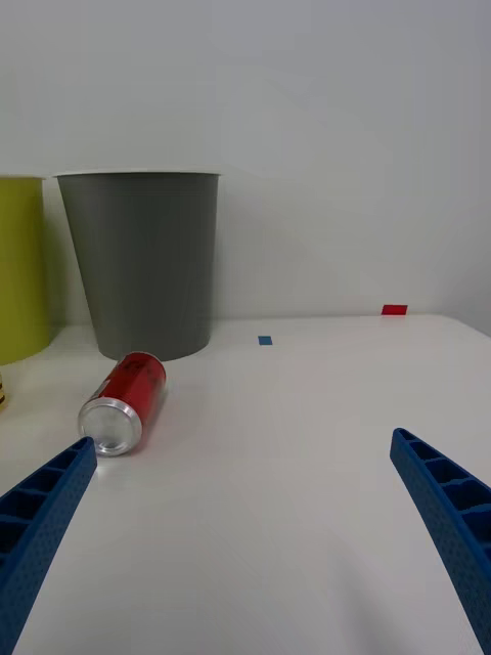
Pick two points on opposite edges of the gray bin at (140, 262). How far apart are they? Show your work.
True size: about 16.8 cm
Edge pixels: (79, 266), (213, 266)
Size in pixels = 213 - 79 = 134 px
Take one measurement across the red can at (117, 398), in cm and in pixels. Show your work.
True size: about 5.2 cm
Edge pixels: (100, 384), (148, 424)
Size in pixels = sqrt((148 - 100)^2 + (424 - 384)^2) = 62 px
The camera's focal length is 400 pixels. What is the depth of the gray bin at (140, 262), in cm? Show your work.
Depth = focal length * true size / size in pixels = 400 * 16.8 / 134 = 50.1 cm
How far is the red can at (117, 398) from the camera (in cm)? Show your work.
Depth = focal length * true size / size in pixels = 400 * 5.2 / 62 = 33.5 cm
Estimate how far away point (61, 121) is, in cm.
57.2
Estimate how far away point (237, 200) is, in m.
0.63
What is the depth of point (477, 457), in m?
0.32
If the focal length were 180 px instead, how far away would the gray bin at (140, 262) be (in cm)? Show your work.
Depth = focal length * true size / size in pixels = 180 * 16.8 / 134 = 22.6 cm
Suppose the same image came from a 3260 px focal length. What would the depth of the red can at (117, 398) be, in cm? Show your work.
Depth = focal length * true size / size in pixels = 3260 * 5.2 / 62 = 273.4 cm
